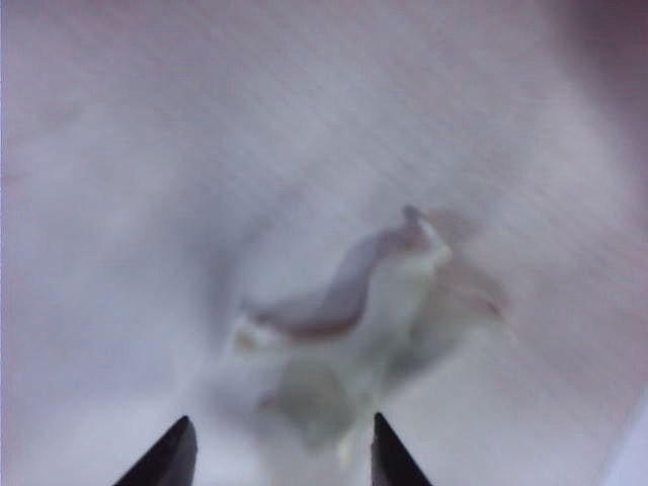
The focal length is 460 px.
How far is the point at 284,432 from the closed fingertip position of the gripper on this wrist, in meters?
0.035

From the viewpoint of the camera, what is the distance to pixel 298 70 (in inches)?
3.51

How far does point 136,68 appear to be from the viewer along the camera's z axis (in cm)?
8.9

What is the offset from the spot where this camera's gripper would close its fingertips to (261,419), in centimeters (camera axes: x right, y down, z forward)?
(-0.9, 1.1, 2.9)

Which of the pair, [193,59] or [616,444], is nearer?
[193,59]

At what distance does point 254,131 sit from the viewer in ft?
0.307

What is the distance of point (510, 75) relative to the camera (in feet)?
0.296

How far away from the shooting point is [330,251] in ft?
0.343

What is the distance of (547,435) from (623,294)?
47 mm

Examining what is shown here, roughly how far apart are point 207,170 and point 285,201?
1.7 centimetres

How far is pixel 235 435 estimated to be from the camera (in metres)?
0.127

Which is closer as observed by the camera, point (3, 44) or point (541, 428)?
point (3, 44)

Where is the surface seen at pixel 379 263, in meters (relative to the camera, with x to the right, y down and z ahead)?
(0.011, 0.005, 0.106)

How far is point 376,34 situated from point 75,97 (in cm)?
6.0

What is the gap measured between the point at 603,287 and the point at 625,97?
0.044 m

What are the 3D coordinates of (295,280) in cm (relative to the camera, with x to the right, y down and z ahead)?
(-0.8, 0.9, 10.7)

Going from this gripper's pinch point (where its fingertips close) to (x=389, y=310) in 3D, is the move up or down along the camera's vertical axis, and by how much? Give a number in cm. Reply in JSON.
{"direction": "up", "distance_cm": 2.1}

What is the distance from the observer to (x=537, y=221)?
10.3cm

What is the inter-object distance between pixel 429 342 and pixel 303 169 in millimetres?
54

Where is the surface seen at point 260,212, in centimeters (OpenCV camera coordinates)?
(-1.5, -0.6, 10.0)

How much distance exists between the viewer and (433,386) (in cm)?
12.1

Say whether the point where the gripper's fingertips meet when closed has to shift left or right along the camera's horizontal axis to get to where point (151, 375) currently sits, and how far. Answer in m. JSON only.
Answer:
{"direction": "left", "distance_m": 0.036}

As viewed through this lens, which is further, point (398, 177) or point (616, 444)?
point (616, 444)

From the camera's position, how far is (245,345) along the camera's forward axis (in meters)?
0.115
